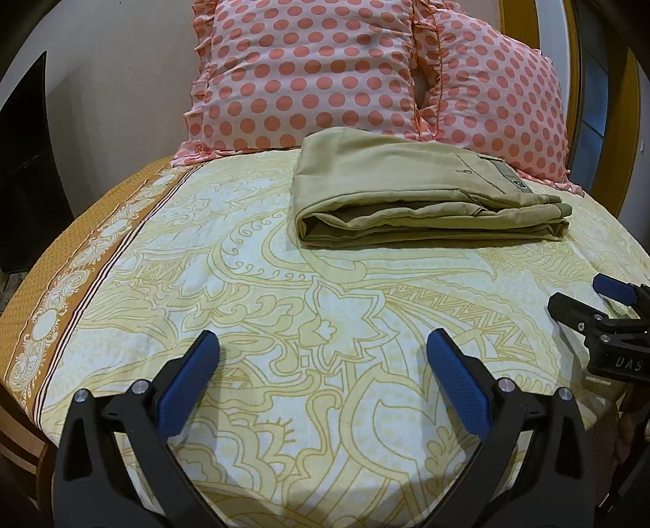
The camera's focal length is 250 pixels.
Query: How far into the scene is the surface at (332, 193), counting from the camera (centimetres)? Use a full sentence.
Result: Seen from the camera, the surface at (332, 193) lies at a depth of 17.2 cm.
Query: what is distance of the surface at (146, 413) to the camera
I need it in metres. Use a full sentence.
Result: The camera sees the surface at (146, 413) at a depth of 0.051 m.
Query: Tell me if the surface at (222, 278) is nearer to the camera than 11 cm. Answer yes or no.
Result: no
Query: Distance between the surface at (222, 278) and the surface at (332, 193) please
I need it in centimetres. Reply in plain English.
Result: Straight-line distance, the surface at (222, 278) to the surface at (332, 193): 9.5 cm.
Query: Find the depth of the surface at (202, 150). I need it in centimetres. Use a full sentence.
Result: Relative to the camera, the surface at (202, 150) sits at a depth of 43.1 cm.
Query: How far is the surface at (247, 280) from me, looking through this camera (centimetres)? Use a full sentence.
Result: From the viewpoint of this photo, the surface at (247, 280) is 14.8 cm away.
